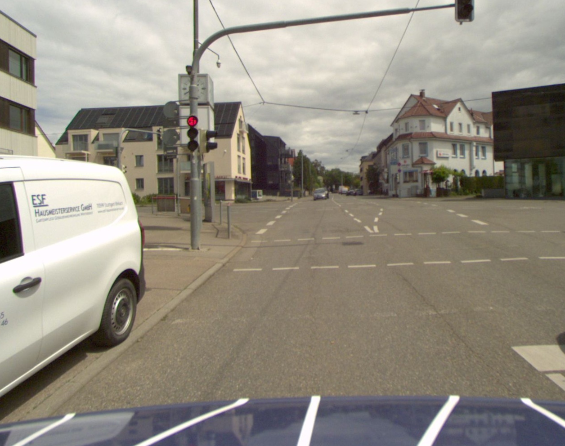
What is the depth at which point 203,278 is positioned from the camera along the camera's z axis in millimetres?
7696

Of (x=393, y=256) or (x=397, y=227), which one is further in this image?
(x=397, y=227)

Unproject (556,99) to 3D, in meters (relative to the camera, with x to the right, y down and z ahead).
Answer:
(23.51, -10.49, 32.30)

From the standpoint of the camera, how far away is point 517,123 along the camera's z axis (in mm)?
33873

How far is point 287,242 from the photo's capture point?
1203 cm

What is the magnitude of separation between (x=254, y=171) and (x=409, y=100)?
86.6 feet

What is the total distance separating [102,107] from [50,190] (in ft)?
192

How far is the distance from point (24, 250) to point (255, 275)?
5.17 m

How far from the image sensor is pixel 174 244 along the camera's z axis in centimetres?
1167

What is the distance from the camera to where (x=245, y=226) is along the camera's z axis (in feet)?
57.6

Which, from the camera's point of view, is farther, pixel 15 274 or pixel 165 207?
pixel 165 207

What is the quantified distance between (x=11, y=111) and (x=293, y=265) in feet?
79.9

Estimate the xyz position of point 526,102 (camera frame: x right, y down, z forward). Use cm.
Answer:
(2155, -1051, 3342)

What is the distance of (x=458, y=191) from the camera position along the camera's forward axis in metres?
46.0

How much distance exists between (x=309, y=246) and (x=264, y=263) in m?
2.25

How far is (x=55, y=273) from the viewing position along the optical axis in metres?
3.31

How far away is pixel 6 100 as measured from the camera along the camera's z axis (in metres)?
22.5

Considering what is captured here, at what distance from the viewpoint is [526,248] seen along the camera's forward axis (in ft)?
30.3

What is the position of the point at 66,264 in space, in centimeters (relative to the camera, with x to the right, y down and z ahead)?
(-169, 31, 345)

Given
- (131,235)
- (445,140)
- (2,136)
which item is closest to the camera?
(131,235)

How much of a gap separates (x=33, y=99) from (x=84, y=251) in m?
25.9

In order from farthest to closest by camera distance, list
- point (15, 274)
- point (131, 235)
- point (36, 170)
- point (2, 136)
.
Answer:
point (36, 170), point (2, 136), point (131, 235), point (15, 274)

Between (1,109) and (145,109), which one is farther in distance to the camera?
(145,109)
